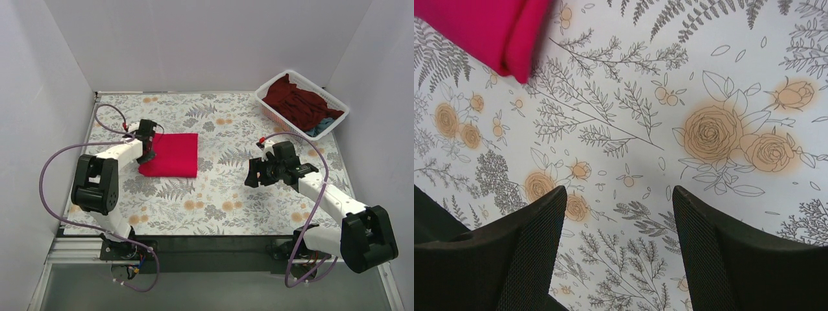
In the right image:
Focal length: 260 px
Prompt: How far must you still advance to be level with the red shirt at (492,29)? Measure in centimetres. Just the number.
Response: 13.3

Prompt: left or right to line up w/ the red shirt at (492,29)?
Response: left

